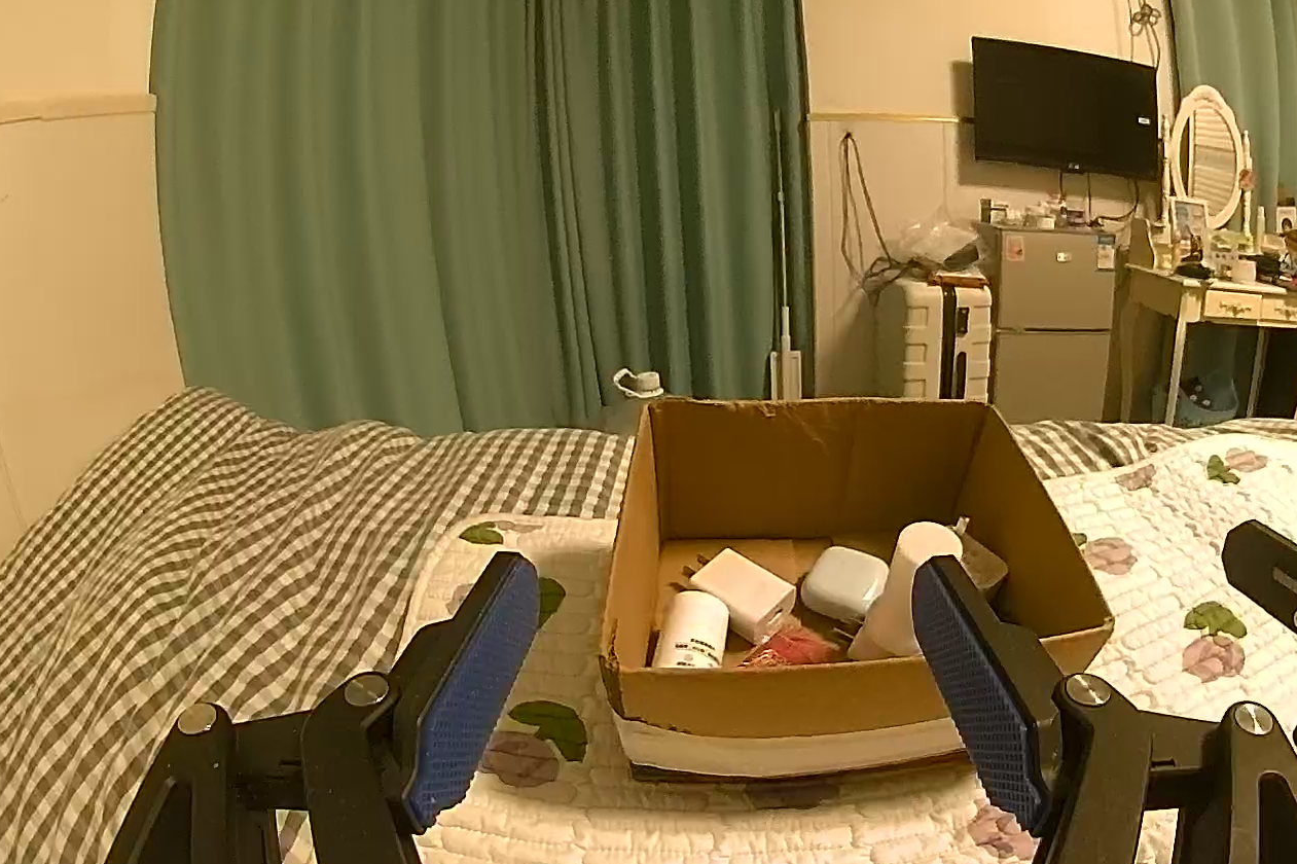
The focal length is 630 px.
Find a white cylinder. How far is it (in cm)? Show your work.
Pixel: (696, 620)
Edge pixels: (662, 626), (726, 639)
Size in the image = √((726 - 662)² + (639 - 626)²) = 65 px
Real size ≈ 3.4 cm
Depth = focal length × real size / size in the image = 630 × 3.4 / 65 = 33.0 cm
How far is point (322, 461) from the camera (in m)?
0.549
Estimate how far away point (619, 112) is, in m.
2.066
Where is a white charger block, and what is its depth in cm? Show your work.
Pixel: (759, 602)
Edge pixels: (706, 563), (782, 621)
Size in the image = √((782 - 706)² + (621 - 563)²) = 96 px
Real size ≈ 5.7 cm
Depth = focal length × real size / size in the image = 630 × 5.7 / 96 = 37.4 cm
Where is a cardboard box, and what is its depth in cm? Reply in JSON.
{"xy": [771, 481], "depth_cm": 40.0}
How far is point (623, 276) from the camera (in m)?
2.244
